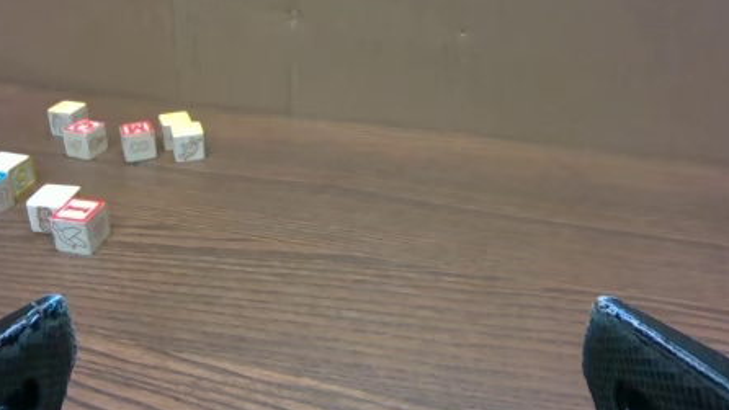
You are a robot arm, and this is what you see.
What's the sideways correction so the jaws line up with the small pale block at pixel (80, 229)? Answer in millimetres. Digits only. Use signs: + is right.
-184
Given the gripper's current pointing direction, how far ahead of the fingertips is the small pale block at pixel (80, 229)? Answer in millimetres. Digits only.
255
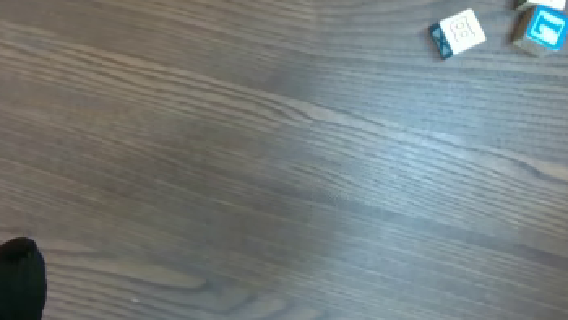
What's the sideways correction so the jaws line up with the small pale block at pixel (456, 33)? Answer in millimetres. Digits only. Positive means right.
117
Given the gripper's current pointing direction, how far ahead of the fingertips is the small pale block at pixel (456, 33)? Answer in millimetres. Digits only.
332
